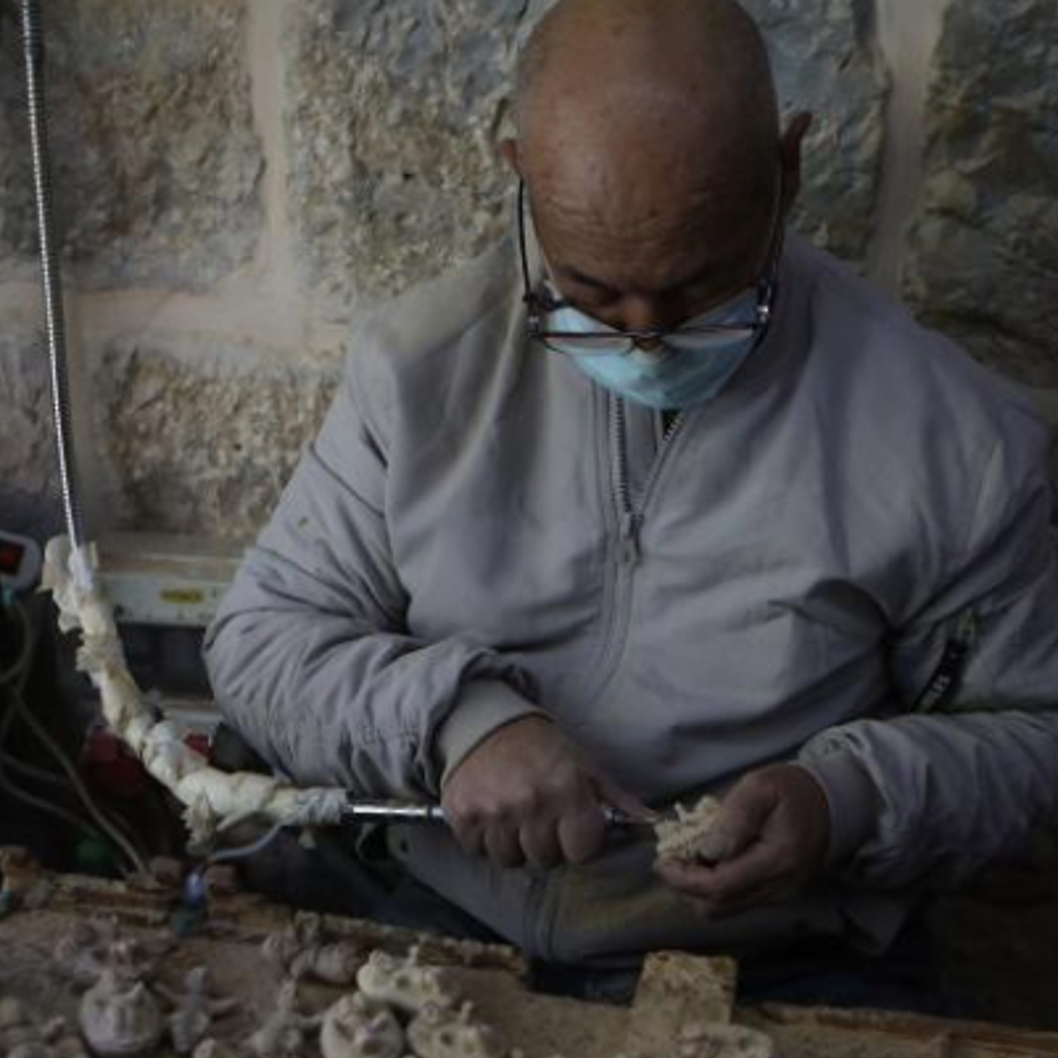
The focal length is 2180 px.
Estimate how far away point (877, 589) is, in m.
1.245
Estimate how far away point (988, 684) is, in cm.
125.8
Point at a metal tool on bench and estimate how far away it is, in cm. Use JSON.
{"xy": [439, 813], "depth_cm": 123.2}
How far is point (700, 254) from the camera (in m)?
1.156
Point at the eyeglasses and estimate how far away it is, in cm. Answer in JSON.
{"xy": [634, 339], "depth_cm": 118.5}
